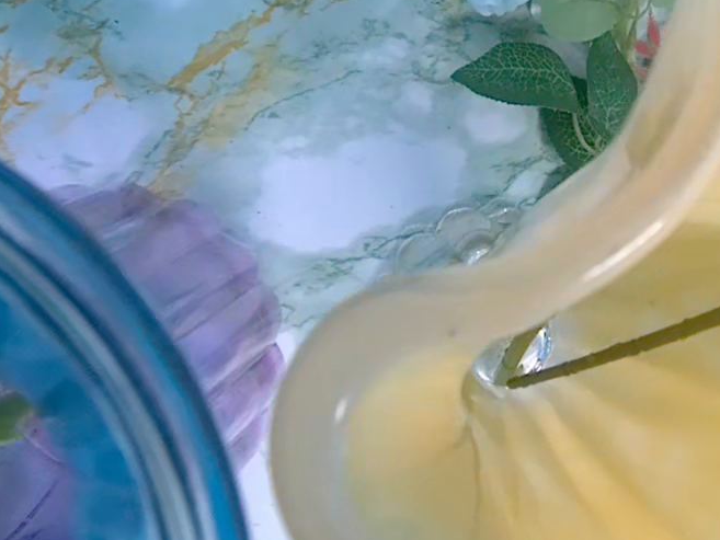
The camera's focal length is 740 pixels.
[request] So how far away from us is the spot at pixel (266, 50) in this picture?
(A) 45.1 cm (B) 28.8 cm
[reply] B
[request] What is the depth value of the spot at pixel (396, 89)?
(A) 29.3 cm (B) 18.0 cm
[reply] A
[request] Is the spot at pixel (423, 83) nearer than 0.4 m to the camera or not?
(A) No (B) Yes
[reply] B
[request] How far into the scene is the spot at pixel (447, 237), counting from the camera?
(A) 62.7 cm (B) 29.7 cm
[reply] B
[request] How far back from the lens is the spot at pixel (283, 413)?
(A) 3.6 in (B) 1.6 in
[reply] A
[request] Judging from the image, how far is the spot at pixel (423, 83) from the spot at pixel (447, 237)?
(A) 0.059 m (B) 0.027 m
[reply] A
